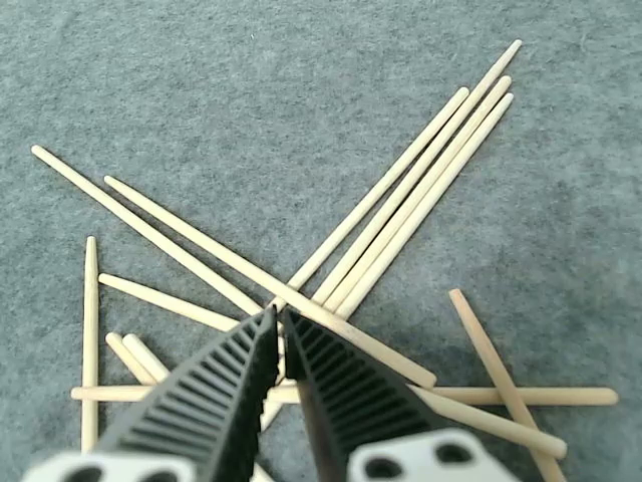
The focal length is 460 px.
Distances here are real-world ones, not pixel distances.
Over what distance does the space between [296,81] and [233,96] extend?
0.032 m

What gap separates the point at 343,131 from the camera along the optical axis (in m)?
0.206

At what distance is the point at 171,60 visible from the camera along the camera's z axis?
0.242 metres

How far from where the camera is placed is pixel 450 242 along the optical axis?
0.582ft

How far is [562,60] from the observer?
0.692ft

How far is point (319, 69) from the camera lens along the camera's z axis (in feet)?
0.737

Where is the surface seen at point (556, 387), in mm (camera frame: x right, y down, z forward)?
(82, 51, 154)

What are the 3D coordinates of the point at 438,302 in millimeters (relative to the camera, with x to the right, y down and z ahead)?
(47, 25, 169)

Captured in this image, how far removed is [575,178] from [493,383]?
91 millimetres

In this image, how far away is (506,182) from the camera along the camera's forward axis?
0.614ft

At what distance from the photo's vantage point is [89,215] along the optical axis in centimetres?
20.2

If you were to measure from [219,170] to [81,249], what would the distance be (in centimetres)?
6.7

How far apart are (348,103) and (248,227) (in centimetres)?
7.6

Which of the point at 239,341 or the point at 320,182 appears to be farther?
the point at 320,182

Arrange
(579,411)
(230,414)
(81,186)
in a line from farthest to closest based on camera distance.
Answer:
(81,186) → (579,411) → (230,414)

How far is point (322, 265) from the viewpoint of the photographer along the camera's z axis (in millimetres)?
177

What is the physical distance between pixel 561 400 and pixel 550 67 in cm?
14.7

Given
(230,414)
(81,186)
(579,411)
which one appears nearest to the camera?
(230,414)

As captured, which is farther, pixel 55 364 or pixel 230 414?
pixel 55 364

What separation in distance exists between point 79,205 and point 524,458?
0.200 meters

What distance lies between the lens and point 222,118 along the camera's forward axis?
0.218 m

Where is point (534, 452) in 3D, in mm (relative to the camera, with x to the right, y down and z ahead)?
(70, 68, 145)
